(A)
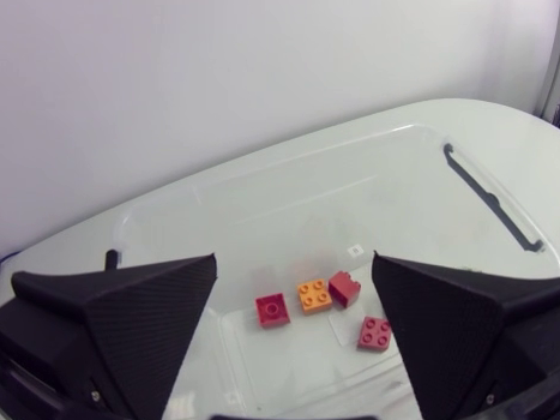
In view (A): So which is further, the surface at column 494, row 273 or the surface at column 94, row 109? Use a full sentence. Of the surface at column 494, row 273 and the surface at column 94, row 109, the one with the larger depth is the surface at column 94, row 109.
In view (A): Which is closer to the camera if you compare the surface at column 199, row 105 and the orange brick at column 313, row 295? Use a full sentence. From the camera's viewpoint, the closer of the surface at column 199, row 105 and the orange brick at column 313, row 295 is the orange brick at column 313, row 295.
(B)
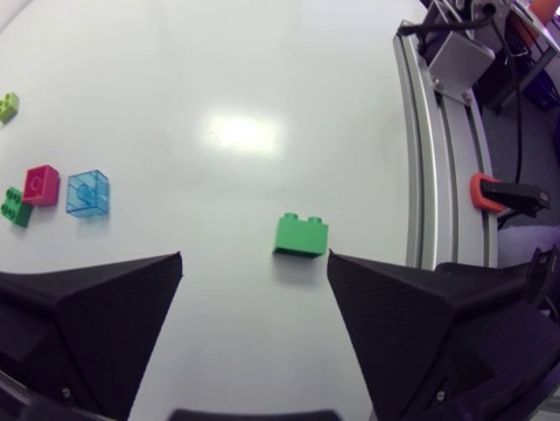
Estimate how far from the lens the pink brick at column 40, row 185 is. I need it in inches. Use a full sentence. The pink brick at column 40, row 185 has a depth from the camera of 6.4 inches.
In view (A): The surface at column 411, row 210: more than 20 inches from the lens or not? Nope.
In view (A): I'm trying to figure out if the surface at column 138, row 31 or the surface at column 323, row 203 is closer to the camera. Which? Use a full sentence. Of the surface at column 138, row 31 and the surface at column 323, row 203, the one in front from the camera's view is the surface at column 323, row 203.
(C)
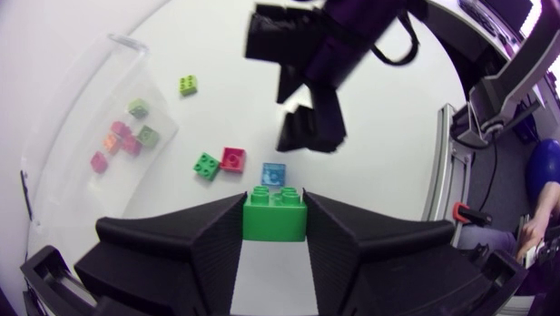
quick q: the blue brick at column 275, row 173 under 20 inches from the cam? Yep.
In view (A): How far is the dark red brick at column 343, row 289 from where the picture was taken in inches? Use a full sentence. As far as I can tell, the dark red brick at column 343, row 289 is 10.9 inches from the camera.
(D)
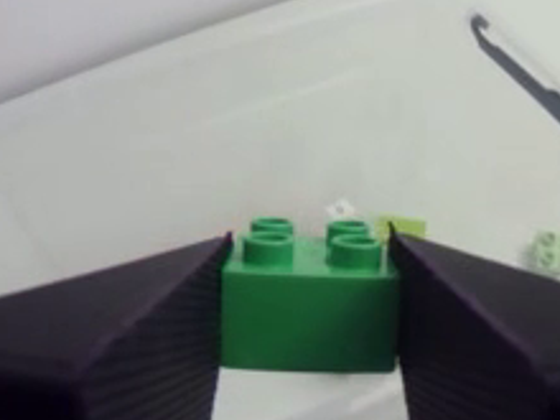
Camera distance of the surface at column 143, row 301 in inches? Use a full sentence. The estimated depth of the surface at column 143, row 301 from the camera is 2.6 inches.
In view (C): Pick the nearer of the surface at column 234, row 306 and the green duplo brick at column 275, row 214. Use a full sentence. Of the surface at column 234, row 306 and the green duplo brick at column 275, row 214, the lower depth value goes to the green duplo brick at column 275, row 214.
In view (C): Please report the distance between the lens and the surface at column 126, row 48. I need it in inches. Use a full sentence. Measured from the camera, the surface at column 126, row 48 is 7.9 inches away.
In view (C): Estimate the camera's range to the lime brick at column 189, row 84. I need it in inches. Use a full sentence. From the lens, the lime brick at column 189, row 84 is about 13.3 inches away.
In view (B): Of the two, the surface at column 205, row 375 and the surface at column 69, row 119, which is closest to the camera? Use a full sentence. Of the surface at column 205, row 375 and the surface at column 69, row 119, nearest the camera position is the surface at column 205, row 375.
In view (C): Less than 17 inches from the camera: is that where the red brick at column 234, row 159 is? Yep.
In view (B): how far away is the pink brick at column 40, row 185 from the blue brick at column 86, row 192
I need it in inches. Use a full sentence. Measured point to point, the blue brick at column 86, row 192 and the pink brick at column 40, row 185 are 2.4 inches apart.
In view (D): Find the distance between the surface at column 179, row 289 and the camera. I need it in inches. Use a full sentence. The depth at the surface at column 179, row 289 is 3.0 inches.
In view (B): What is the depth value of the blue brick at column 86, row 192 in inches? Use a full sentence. The blue brick at column 86, row 192 is at a depth of 6.5 inches.
